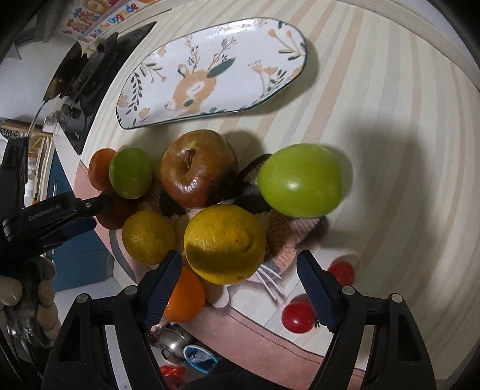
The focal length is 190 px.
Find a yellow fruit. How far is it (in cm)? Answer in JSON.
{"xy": [224, 238], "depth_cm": 11.6}
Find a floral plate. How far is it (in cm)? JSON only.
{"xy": [230, 67], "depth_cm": 17.2}
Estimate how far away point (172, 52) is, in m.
0.200
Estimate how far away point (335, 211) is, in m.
0.141
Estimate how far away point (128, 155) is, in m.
0.174
